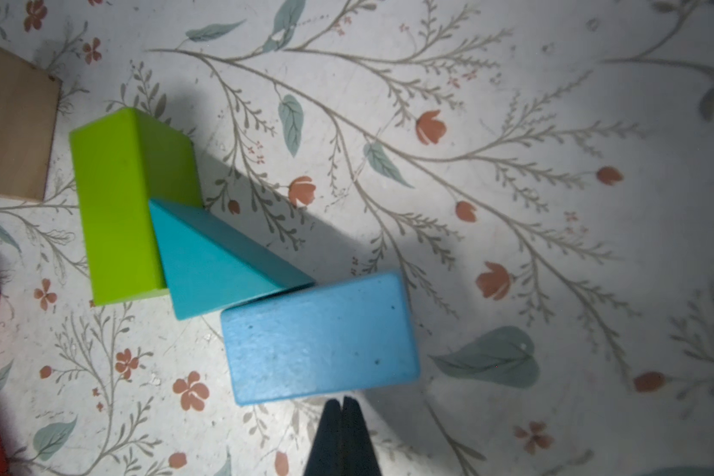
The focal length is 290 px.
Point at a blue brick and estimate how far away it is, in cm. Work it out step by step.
Position in the image: (319, 340)
Edges: (228, 358), (410, 324)
Size in pixels = sqrt((410 - 228)^2 + (358 - 324)^2) = 185 px
Physical size ≈ 5.6 cm
Distance = focal length * physical size / size in pixels = 290 * 5.6 / 185 = 8.8 cm
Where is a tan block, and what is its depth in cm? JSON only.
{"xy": [1, 93], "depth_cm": 12.3}
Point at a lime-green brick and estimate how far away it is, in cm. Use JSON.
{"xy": [132, 158], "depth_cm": 9.8}
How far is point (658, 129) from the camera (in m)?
0.091
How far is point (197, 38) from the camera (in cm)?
12.9
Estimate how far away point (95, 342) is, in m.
0.137
